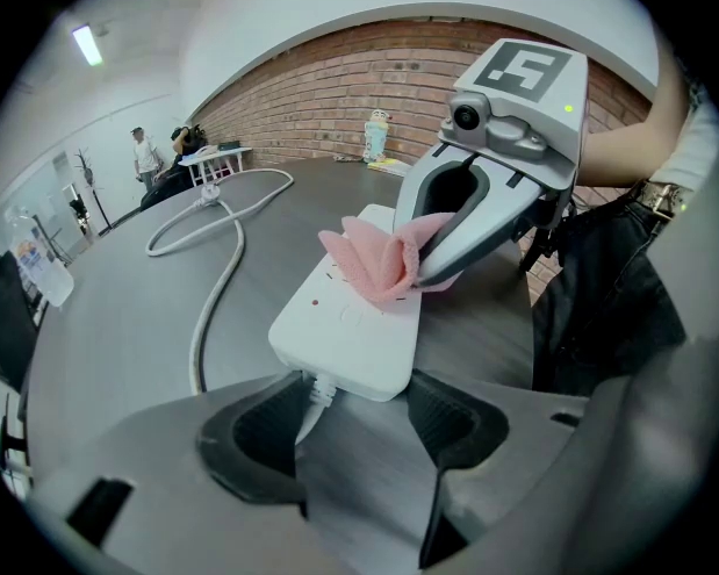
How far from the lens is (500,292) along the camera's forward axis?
0.187 metres

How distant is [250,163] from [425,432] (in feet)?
7.209

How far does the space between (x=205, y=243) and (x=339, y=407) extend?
259 millimetres

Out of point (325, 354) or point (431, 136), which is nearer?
point (325, 354)

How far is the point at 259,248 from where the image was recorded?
0.193 m

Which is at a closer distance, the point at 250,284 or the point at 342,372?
the point at 342,372

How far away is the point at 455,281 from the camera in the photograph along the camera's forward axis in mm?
190

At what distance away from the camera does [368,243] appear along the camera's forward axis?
127 mm

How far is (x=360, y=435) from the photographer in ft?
0.286

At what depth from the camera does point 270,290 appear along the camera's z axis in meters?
0.151

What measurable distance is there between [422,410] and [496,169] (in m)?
0.150

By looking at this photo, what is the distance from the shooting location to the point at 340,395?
103 mm

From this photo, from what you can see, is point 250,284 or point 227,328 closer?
point 227,328

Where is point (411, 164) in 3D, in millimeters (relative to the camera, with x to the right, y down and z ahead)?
(239, -560, 686)

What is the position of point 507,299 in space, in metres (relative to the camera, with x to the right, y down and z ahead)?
(0.182, 0.015, 0.180)

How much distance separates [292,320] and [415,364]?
0.091 m

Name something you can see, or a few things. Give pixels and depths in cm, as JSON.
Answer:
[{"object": "cloth", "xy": [385, 260], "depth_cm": 9.8}]

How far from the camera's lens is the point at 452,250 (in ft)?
0.317
